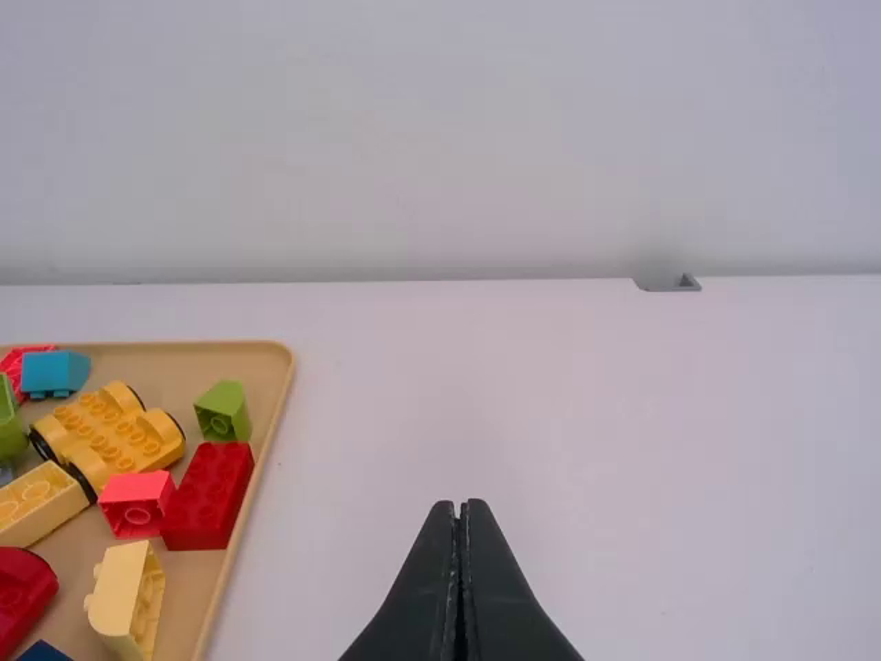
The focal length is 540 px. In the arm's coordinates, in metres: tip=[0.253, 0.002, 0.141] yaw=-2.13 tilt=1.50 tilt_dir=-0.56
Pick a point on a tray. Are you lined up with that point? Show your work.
Tray: at (194, 585)
Where the gripper would land if it went straight down: below the picture
Offset right in the picture ≈ -0.135 m
Offset up in the picture ≈ 0.108 m
Picture right, in the arm's axes = (cos(yaw), sin(yaw)) = (cos(-2.13), sin(-2.13)) = (-0.531, -0.848)
Picture up, in the arm's axes = (-sin(yaw), cos(yaw)) = (0.848, -0.531)
Move = offset right × picture right + offset up × picture up = -0.135 × (-0.531, -0.848) + 0.108 × (0.848, -0.531) = (0.163, 0.057) m
Target = tip + move = (0.253, 0.002) + (0.163, 0.057) = (0.416, 0.059) m
Distance to move = √(0.163² + 0.057²) = 0.173 m
Lined up (within 0.02 m)? 0.173 ≥ 0.02, so no
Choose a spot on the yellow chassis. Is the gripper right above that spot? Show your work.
Yellow chassis: at (125, 438)
Where the gripper would land if it went straight down: below the picture
Offset right in the picture ≈ -0.210 m
Offset up in the picture ≈ 0.196 m
Picture right, in the arm's axes = (cos(yaw), sin(yaw)) = (cos(-2.13), sin(-2.13)) = (-0.531, -0.848)
Picture up, in the arm's axes = (-sin(yaw), cos(yaw)) = (0.848, -0.531)
Move = offset right × picture right + offset up × picture up = -0.210 × (-0.531, -0.848) + 0.196 × (0.848, -0.531) = (0.278, 0.074) m
Target = tip + move = (0.253, 0.002) + (0.278, 0.074) = (0.531, 0.076) m
Distance to move = √(0.278² + 0.074²) = 0.288 m
Lined up (within 0.02 m)? 0.288 ≥ 0.02, so no
